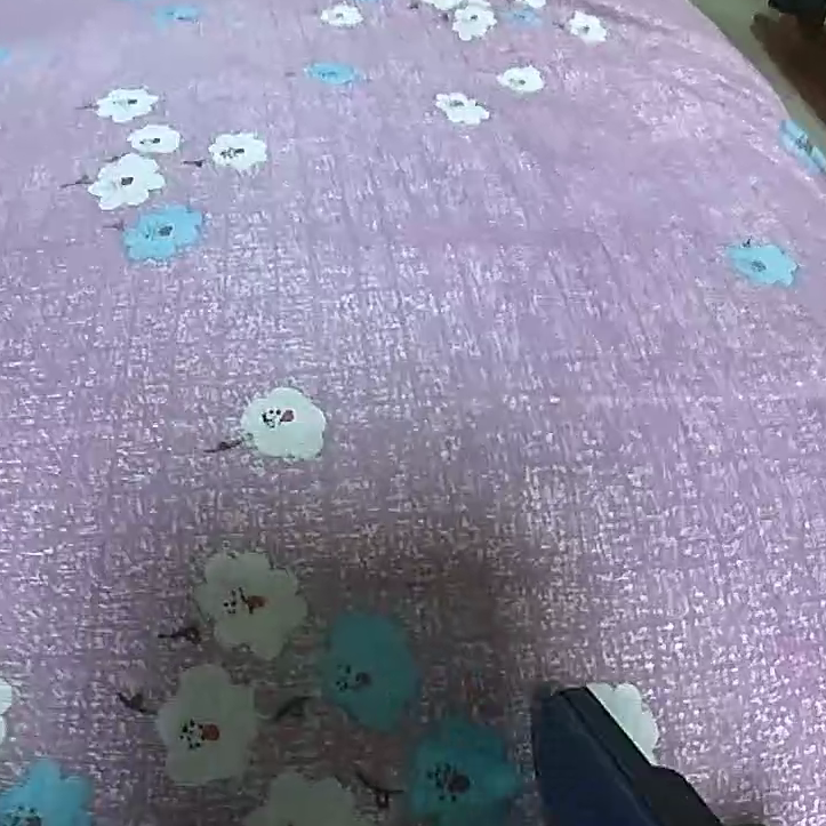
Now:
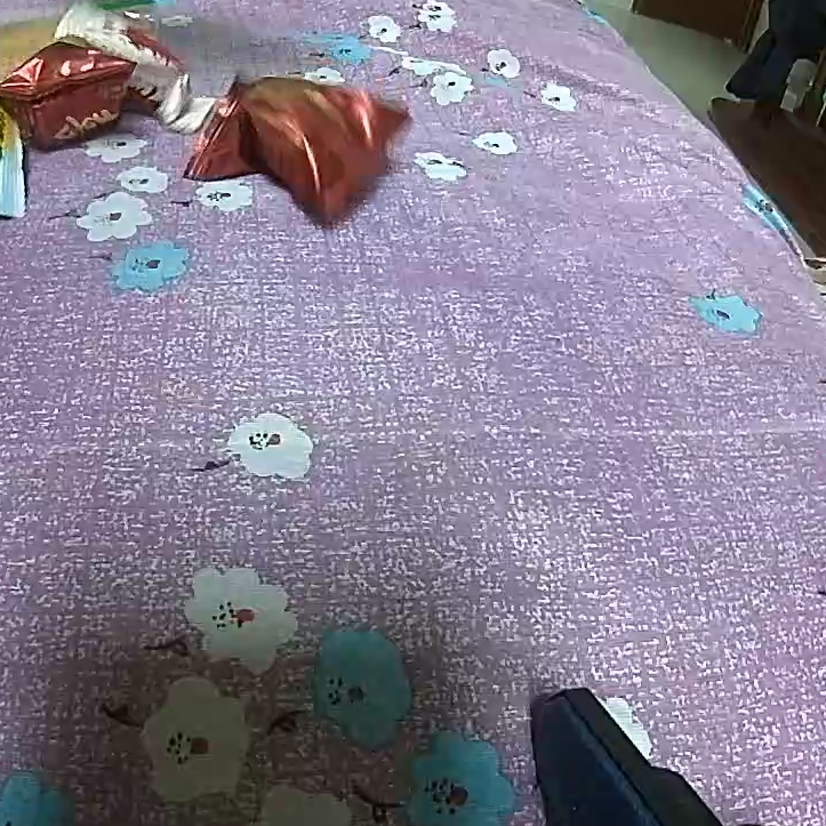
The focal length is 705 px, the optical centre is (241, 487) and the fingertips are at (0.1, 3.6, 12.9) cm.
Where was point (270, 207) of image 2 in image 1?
[285, 163]
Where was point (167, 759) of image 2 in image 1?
[179, 745]
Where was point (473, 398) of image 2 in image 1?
[492, 365]
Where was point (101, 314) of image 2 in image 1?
[114, 288]
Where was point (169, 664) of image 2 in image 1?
[182, 652]
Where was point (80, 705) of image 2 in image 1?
[98, 694]
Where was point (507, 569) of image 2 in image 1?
[520, 550]
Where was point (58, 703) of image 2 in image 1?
[77, 692]
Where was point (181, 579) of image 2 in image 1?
[193, 566]
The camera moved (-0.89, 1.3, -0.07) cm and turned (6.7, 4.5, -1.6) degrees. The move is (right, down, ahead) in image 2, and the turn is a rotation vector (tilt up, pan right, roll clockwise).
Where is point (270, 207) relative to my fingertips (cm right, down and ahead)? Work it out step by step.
In image 1: (285, 163)
Lens distortion: too large to triangulate
Depth by eye ≈ 20.0 cm
Right of the camera ≈ 0.9 cm
Down from the camera ≈ -8.4 cm
Offset = (right, down, depth) - fingertips = (0.9, -8.4, 20.0) - (0.1, 3.6, 12.9) = (0.8, -12.0, 7.1) cm
Would closing now pinch that exact spot? no
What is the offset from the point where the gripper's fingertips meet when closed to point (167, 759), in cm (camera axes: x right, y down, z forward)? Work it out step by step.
In image 1: (179, 745)
Lens distortion: small
With the camera's turn undone = (179, 745) rotated by (-6.7, -4.5, 1.6) degrees = (109, 844)
Disparity in y = 844 - 759 = 85 px
Pixels from centre = 844 - 487 = 357 px
Depth = (focal length · move down - pixels from centre · move ahead) / disparity = (705 · 1.3 - 357 · (-0.07)) / 85 = (916.5 - (-24.99)) / 85 = 941.49 / 85 = 11.1 cm
Right of the camera ≈ -1.2 cm
Down from the camera ≈ 4.5 cm
Offset = (right, down, depth) - fingertips = (-1.2, 4.5, 11.1) - (0.1, 3.6, 12.9) = (-1.3, 0.9, -1.8) cm
Would closing now pinch that exact spot? yes
